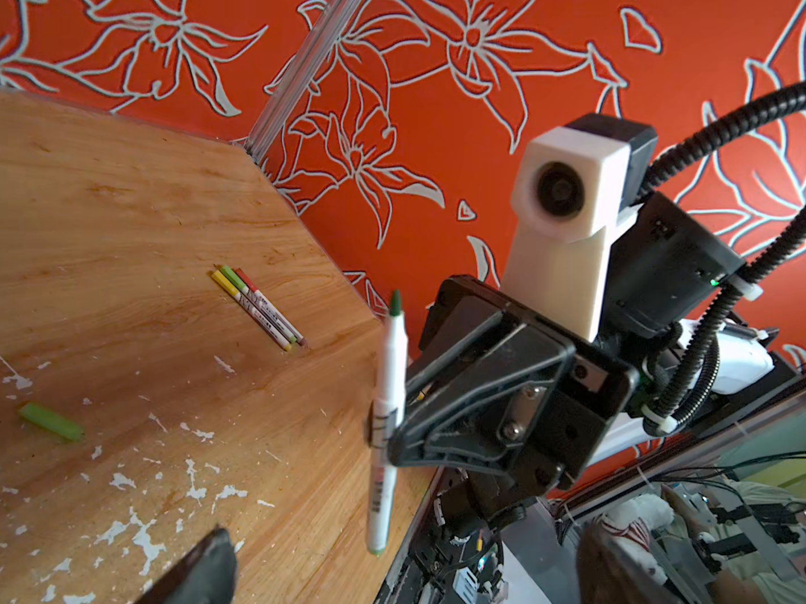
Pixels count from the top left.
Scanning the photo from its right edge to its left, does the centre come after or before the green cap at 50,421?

Before.

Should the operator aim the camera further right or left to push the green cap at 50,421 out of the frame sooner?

Right.

